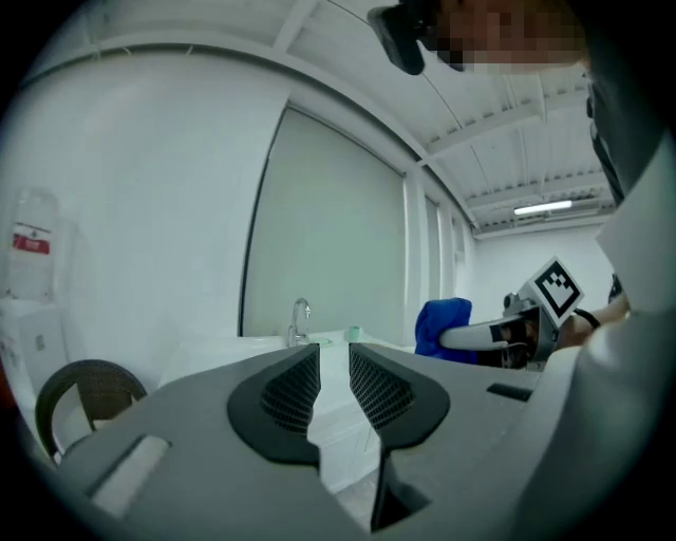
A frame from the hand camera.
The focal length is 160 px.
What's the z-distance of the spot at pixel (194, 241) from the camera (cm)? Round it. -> Roughly 56 centimeters
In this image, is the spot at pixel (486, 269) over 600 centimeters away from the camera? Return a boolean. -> False
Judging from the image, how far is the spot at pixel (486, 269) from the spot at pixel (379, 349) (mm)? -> Roughly 3768 millimeters
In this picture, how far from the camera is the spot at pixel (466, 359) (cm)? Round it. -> Roughly 15 centimeters
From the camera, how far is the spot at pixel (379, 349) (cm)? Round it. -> Roughly 10 centimeters
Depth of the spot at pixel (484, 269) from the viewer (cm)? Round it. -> Roughly 252 centimeters
